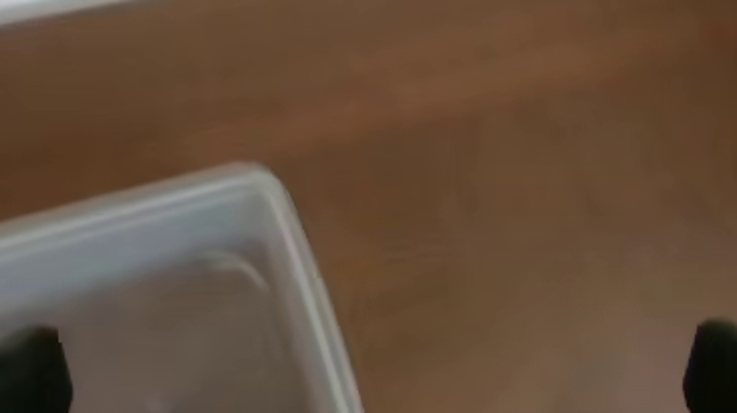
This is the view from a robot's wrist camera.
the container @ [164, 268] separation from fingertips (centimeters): 33.6
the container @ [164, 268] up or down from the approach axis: down
